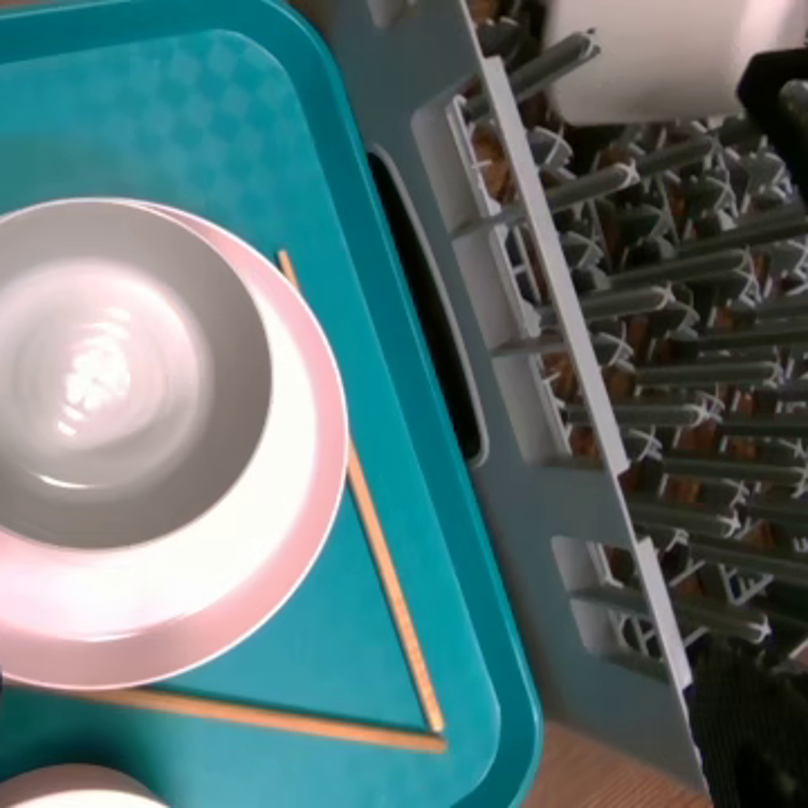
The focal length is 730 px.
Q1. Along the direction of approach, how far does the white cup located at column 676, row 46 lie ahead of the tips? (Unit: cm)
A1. 24.5 centimeters

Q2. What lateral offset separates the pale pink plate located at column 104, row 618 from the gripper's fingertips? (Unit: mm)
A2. 97 millimeters left

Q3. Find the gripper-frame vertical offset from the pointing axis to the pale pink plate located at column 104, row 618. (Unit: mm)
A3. 131 millimeters down

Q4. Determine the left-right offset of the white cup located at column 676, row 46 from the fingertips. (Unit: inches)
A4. 5.1 inches right

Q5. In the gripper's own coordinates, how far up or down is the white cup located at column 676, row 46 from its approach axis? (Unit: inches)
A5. 2.9 inches up

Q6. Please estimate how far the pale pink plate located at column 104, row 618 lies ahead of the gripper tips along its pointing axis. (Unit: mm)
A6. 152 millimeters

